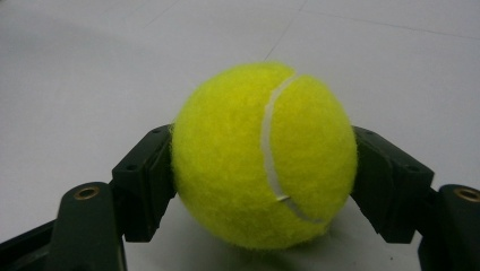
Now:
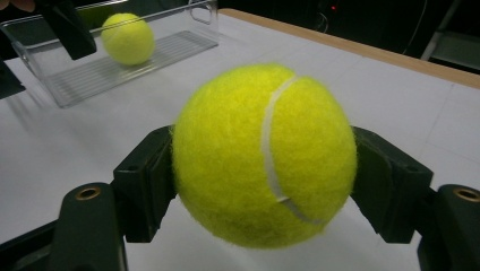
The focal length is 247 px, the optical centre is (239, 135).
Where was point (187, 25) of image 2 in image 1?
out of view
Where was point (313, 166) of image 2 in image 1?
moved
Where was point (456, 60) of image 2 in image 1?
out of view
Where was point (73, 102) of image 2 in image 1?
out of view
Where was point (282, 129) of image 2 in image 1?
moved
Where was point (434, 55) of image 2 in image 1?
out of view
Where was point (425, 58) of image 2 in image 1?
out of view
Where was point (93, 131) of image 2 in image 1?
out of view
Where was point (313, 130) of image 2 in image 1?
moved
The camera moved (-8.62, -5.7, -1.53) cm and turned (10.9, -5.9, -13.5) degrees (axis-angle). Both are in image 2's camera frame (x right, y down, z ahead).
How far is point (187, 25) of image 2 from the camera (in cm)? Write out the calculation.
In image 1: out of view, so can't triangulate
Depth by eye ≈ 34.2 cm
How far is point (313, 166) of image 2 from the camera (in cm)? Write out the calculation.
In image 1: it moved, so can't triangulate
Depth by eye ≈ 6.7 cm
